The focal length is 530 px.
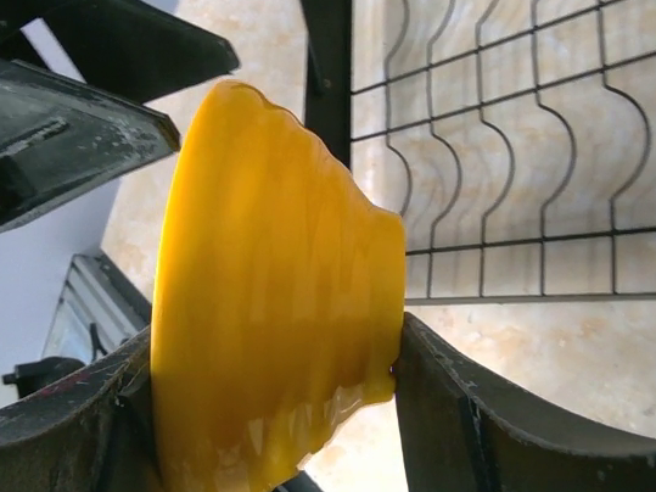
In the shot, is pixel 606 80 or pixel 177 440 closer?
pixel 177 440

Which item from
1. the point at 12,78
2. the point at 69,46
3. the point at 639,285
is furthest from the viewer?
the point at 639,285

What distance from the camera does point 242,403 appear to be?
3.98 inches

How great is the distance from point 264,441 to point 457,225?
25.6 cm

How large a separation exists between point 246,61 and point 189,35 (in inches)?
13.54

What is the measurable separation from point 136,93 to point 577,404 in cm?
28.4

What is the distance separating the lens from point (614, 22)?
29.2cm

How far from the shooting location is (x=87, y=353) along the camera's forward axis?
2.258 ft

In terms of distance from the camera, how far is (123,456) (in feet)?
0.275

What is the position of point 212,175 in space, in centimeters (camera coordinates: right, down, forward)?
(-2.3, -1.4, 10.4)

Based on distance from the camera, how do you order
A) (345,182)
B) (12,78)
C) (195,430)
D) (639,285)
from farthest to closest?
1. (639,285)
2. (12,78)
3. (345,182)
4. (195,430)

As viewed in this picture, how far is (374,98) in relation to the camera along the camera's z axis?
1.286 ft

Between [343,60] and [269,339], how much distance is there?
1.097 feet

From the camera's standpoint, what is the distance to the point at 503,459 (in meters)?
0.066

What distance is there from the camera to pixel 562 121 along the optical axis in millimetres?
303

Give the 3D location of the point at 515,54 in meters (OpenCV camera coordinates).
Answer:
(0.114, -0.117, 0.326)

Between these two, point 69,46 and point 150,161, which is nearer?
point 150,161

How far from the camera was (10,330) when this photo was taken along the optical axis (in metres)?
0.737

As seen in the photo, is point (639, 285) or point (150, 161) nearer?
point (150, 161)

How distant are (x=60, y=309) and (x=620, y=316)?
28.73 inches

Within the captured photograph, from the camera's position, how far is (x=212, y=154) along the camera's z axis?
0.106 meters

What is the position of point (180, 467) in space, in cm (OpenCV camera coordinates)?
(-2.8, 4.2, 9.8)

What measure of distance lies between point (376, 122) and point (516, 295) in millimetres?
160
